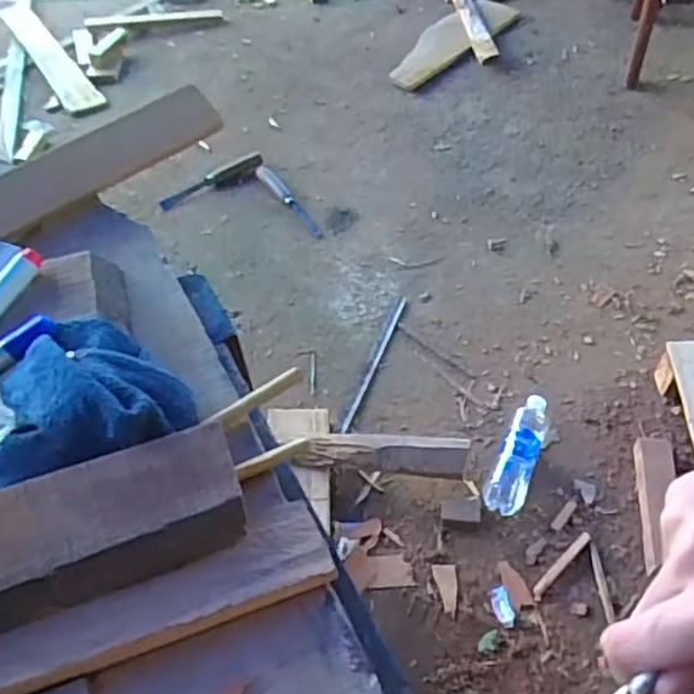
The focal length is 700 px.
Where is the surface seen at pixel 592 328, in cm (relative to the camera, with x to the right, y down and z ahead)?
(45.9, -3.5, 130.0)

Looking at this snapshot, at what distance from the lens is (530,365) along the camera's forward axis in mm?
1258

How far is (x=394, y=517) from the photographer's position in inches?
43.77

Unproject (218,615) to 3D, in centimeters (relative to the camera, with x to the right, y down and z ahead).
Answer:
(-6.5, 13.8, 35.9)

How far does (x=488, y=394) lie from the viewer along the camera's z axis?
1233 mm

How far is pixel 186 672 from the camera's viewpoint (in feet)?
1.15

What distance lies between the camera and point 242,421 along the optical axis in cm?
44.0

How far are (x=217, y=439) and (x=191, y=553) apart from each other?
0.205 feet

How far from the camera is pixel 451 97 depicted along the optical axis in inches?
71.32

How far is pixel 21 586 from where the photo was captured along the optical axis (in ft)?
1.14

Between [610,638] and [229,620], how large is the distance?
18.8cm

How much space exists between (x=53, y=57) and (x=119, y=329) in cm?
193.5

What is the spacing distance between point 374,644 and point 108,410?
192 millimetres

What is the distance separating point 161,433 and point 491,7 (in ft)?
6.58

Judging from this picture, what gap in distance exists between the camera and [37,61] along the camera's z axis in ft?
6.76

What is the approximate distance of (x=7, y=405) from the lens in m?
0.42

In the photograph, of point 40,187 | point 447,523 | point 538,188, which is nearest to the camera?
point 40,187

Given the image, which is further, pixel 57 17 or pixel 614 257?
pixel 57 17

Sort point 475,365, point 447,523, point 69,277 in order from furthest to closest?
1. point 475,365
2. point 447,523
3. point 69,277

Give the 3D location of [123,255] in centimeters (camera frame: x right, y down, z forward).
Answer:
(-17.0, -6.9, 54.4)

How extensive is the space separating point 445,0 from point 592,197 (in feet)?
3.01

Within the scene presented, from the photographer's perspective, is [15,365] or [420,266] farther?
[420,266]

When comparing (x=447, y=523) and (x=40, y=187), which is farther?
(x=447, y=523)
